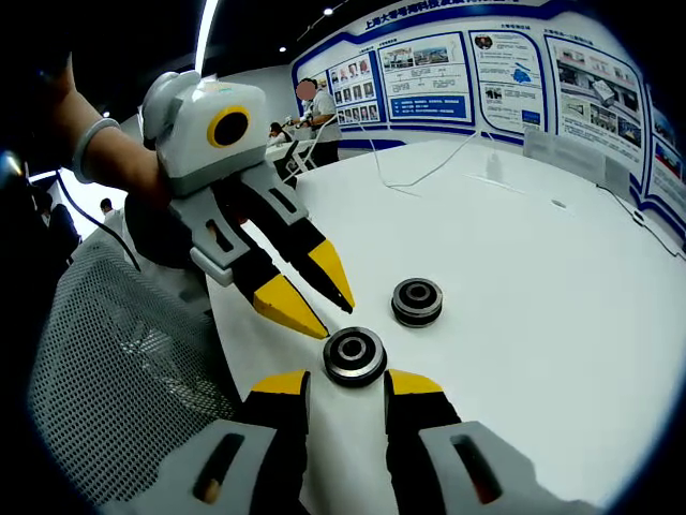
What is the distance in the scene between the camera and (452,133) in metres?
1.901

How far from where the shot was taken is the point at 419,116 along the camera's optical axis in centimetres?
208.2

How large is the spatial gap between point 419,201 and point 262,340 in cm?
33.0

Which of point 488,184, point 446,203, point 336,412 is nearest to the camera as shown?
point 336,412

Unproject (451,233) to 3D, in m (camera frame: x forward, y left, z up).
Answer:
(0.277, -0.139, 0.042)

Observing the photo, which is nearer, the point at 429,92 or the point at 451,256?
the point at 451,256

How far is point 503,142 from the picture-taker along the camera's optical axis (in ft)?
4.953

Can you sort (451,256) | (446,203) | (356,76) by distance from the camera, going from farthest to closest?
(356,76), (446,203), (451,256)

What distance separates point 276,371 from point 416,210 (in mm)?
302

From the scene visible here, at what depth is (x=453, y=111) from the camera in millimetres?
1714

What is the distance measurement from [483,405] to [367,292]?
0.145 meters

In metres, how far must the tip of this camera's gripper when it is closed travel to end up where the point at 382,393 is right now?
0.033

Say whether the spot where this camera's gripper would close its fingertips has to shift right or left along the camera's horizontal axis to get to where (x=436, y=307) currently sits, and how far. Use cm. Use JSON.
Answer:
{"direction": "right", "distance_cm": 6.5}

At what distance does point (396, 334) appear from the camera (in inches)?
6.78

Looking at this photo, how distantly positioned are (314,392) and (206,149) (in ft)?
0.559

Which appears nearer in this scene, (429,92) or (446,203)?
(446,203)

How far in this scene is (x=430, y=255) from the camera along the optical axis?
245mm

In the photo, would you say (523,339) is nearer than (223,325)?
Yes

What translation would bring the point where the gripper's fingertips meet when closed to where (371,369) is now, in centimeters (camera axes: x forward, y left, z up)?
(0.8, -1.1, -0.5)

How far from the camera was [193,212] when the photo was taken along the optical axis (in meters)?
0.114

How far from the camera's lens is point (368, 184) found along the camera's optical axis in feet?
1.591

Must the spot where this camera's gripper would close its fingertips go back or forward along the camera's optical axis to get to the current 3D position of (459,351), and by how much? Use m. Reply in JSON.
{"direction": "forward", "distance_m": 0.022}

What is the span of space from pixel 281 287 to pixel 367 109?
10.840ft

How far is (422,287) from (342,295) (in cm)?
7.6

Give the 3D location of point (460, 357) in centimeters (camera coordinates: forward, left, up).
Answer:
(14.3, -8.4, -6.9)

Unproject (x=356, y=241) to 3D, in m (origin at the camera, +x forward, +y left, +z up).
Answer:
(0.292, -0.012, 0.030)

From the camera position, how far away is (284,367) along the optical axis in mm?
161
